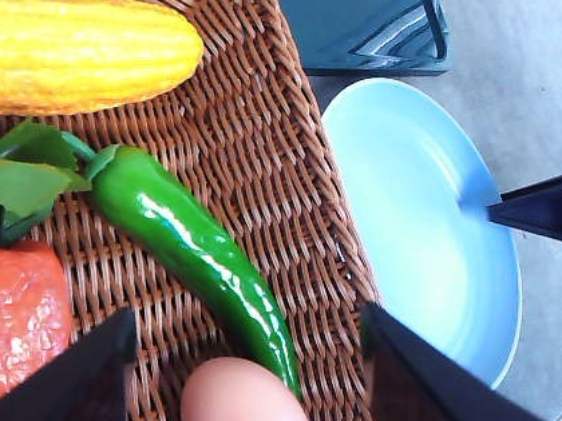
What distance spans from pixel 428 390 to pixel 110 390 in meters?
0.053

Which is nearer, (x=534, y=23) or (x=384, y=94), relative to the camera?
(x=384, y=94)

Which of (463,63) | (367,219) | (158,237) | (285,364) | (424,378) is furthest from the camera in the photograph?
(463,63)

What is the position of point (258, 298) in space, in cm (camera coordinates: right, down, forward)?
(-0.9, 3.7, 25.9)

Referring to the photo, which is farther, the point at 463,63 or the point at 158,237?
the point at 463,63

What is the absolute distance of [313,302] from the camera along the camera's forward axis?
11.07 inches

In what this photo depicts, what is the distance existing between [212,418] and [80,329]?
0.062 m

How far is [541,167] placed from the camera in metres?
0.572

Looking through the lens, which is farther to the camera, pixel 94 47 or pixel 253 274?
pixel 253 274

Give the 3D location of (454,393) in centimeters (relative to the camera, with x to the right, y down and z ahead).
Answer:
(2.5, 2.6, 9.1)

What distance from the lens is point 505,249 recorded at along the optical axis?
44.9cm

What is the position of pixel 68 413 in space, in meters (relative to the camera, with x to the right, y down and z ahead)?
(-0.030, 0.029, 0.088)

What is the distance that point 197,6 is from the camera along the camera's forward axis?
28.8cm

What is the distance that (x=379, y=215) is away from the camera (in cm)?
39.4

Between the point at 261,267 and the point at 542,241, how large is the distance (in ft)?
1.105

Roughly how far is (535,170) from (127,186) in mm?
442

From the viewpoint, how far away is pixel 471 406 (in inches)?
3.46

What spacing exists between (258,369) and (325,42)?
0.770 feet

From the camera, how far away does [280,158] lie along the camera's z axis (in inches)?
11.15

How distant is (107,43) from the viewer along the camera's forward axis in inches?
8.79

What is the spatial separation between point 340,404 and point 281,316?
1.99 inches

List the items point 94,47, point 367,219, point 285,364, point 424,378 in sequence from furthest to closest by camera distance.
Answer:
point 367,219
point 285,364
point 94,47
point 424,378

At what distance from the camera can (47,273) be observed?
7.71 inches
